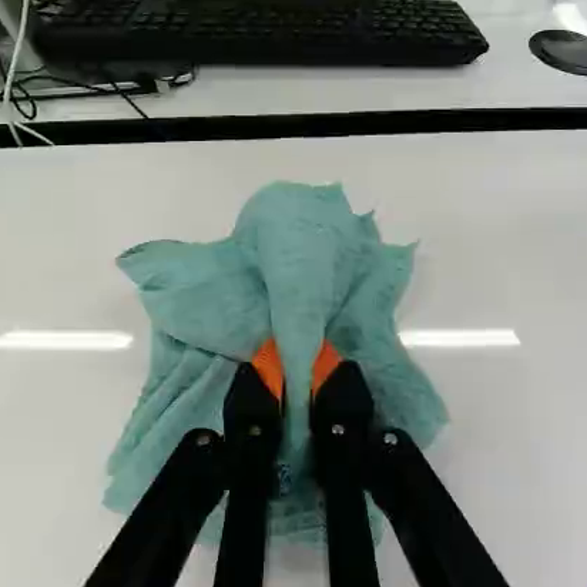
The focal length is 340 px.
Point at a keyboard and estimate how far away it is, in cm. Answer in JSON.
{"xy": [238, 29], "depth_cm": 32.8}
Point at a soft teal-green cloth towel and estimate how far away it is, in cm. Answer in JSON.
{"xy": [304, 274], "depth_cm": 15.8}
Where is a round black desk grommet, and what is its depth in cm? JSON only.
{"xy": [567, 50], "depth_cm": 35.8}
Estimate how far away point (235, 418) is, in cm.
11.7
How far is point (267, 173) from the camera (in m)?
0.29
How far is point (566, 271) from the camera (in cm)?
24.1
